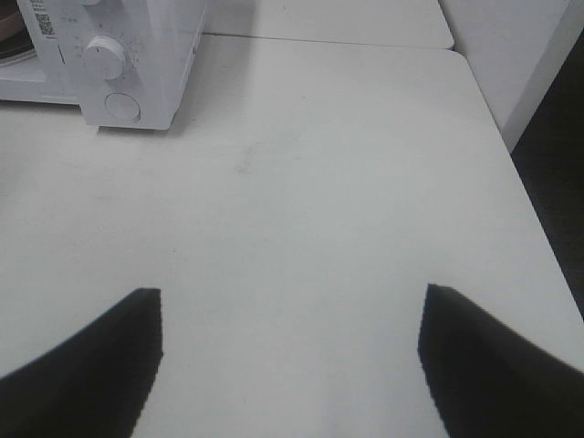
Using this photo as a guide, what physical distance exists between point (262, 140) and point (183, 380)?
0.285 metres

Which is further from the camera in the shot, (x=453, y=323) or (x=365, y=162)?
(x=365, y=162)

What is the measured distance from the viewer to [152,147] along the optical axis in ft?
1.709

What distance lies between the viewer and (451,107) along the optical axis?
1.984 feet

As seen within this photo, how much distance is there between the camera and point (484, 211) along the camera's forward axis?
0.484 meters

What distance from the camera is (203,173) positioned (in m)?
0.497

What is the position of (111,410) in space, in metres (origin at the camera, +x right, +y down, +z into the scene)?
(-0.035, 0.040, 0.089)

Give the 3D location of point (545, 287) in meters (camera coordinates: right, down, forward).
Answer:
(0.234, 0.080, 0.424)

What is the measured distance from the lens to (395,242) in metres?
0.448

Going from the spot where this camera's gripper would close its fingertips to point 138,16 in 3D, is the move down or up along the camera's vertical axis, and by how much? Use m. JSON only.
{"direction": "up", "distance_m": 0.199}

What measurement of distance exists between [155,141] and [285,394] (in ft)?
1.046

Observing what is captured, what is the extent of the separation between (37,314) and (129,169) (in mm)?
176

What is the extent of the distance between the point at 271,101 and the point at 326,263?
25.5cm

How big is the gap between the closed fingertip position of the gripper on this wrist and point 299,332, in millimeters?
271

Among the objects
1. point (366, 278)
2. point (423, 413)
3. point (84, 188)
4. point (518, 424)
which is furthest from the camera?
point (84, 188)

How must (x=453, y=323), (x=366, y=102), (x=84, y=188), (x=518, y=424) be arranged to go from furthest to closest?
(x=366, y=102) > (x=84, y=188) > (x=453, y=323) > (x=518, y=424)

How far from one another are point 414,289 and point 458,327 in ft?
1.079

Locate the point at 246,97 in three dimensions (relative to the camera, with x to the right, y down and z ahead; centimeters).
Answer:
(-5.9, -13.5, 59.3)

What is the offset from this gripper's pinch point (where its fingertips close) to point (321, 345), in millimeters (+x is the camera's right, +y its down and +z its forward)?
(24, 87, 254)

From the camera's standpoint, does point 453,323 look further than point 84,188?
No

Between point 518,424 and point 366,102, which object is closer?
point 518,424

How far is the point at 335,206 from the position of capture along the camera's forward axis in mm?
476

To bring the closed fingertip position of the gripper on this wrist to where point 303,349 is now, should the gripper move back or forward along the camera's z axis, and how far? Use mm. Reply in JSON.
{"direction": "forward", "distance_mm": 250}

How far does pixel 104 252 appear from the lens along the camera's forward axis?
1.388ft

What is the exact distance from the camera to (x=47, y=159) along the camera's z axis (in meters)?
0.499

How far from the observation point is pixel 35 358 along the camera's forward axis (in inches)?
14.01

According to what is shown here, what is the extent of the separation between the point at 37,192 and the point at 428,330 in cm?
45.7
